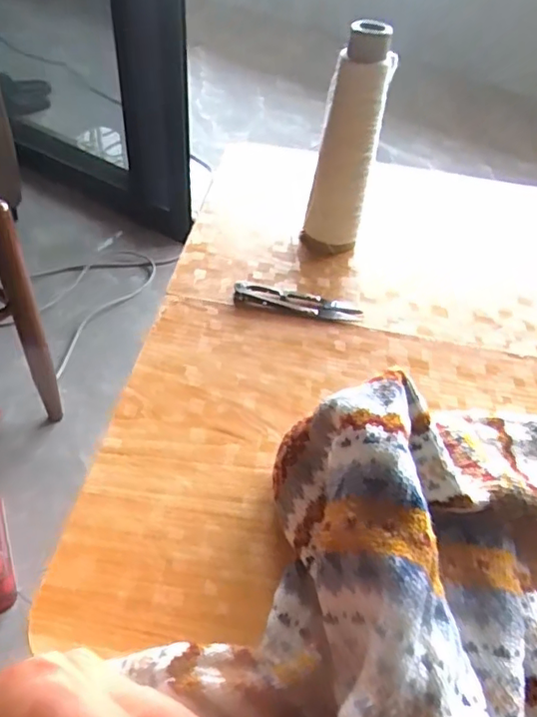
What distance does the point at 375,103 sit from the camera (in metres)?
0.42

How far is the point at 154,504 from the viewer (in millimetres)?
325

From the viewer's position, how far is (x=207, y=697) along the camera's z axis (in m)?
0.23

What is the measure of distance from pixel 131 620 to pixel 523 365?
1.070 ft

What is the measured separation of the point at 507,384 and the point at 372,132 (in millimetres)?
219

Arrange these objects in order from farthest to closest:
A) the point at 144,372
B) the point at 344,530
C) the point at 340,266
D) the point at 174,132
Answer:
the point at 174,132 > the point at 340,266 > the point at 144,372 > the point at 344,530

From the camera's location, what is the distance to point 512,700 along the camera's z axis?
0.809ft

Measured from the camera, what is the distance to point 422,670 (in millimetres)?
207

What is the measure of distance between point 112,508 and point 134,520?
0.02m

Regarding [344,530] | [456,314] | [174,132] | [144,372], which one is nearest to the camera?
[344,530]

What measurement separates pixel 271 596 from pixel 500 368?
0.24m

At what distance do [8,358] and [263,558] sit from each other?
0.85m

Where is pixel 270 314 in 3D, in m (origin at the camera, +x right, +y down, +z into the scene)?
(0.002, -0.036, 0.444)

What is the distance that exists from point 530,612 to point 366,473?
125 mm

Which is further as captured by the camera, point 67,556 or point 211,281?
point 211,281

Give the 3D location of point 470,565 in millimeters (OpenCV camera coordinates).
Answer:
(104, 107, 287)

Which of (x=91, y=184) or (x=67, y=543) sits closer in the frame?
(x=67, y=543)

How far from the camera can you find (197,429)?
1.206ft

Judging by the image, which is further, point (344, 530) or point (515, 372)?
point (515, 372)

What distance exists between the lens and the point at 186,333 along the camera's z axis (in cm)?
42.3

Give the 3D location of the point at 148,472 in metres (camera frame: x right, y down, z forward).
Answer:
(-0.074, 0.070, 0.341)

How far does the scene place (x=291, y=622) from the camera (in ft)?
0.91

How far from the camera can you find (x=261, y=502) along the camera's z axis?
0.34 metres
